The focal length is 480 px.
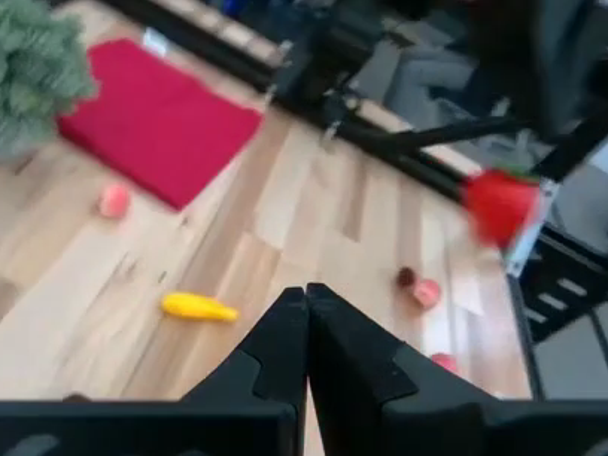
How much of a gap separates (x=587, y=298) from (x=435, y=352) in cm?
46.1

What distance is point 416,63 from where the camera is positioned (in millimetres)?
2403

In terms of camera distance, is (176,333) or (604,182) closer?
(176,333)

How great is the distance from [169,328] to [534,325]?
739 mm

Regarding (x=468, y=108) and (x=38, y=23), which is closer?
(x=38, y=23)

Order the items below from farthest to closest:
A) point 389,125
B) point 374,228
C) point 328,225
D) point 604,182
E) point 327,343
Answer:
point 604,182 > point 389,125 > point 374,228 > point 328,225 > point 327,343

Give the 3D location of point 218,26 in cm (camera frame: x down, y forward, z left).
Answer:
(-34.9, 81.6, 14.9)

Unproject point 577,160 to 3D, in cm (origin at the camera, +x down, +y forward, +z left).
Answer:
(-9.6, 71.7, -38.5)

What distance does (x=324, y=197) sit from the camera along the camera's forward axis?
623mm

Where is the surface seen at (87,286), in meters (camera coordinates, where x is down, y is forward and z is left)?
(0.047, 0.369, 0.173)

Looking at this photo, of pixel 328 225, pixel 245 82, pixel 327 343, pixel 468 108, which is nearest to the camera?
pixel 327 343

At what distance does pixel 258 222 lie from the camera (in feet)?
1.728

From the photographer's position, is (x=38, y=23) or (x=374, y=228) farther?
(x=374, y=228)

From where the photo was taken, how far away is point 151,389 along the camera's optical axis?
0.342m

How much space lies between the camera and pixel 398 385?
0.063 m

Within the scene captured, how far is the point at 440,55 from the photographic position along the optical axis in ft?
7.902

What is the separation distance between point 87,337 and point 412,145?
22.09 inches

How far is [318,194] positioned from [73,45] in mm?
337

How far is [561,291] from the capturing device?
0.850 m

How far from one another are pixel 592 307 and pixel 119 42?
2.810 ft

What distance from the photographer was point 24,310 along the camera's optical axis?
33.1 centimetres

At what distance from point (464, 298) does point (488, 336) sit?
5.3 cm

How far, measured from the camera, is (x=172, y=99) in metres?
0.595
